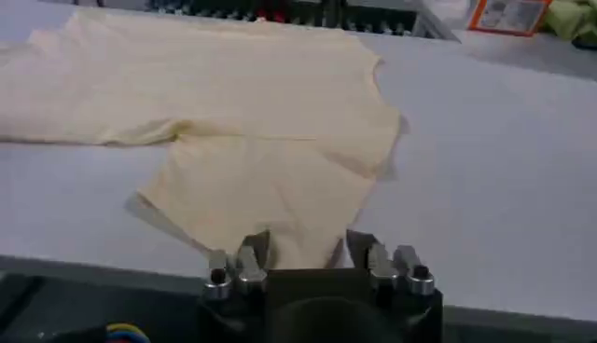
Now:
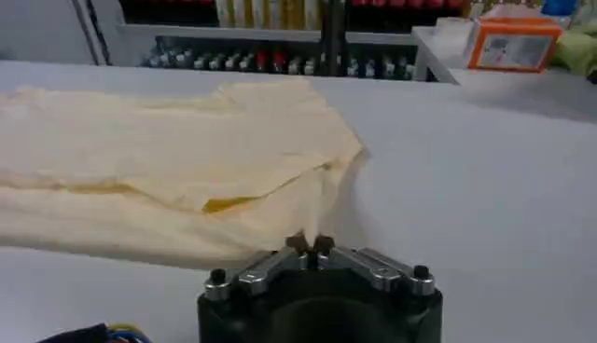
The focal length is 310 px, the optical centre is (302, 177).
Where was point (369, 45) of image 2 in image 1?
[368, 7]
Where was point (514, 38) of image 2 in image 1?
[512, 2]
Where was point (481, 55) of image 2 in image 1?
[482, 17]
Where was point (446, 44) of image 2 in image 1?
[447, 7]
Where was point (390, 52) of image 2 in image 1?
[388, 18]
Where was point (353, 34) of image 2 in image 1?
out of view
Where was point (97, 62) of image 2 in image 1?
out of view
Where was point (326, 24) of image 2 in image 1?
out of view
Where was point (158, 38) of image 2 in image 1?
out of view
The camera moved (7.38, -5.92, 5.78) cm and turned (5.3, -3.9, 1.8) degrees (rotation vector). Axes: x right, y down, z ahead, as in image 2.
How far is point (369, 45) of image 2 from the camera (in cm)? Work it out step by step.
In image 1: (368, 7)
Lens distortion: small
With the camera's turn undone = (368, 7) rotated by (-5.3, 3.9, -1.8) degrees = (382, 38)
Disparity in x = 382 − 369 = 13 px
Pixels from centre = 382 − 302 = 80 px
Depth = (focal length × move right − pixels from centre × move ahead) / disparity = (310 × 7.38 − 80 × 5.78) / 13 = (2287.8 − 462.4) / 13 = 1825.4 / 13 = 140.4 cm
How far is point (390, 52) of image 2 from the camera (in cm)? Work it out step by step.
In image 1: (388, 18)
Lens distortion: small
With the camera's turn undone = (388, 18) rotated by (-5.3, 3.9, -1.8) degrees = (402, 47)
Disparity in x = 402 − 390 = 12 px
Pixels from centre = 402 − 302 = 100 px
Depth = (focal length × move right − pixels from centre × move ahead) / disparity = (310 × 7.38 − 100 × 5.78) / 12 = (2287.8 − 578) / 12 = 1709.8 / 12 = 142.5 cm
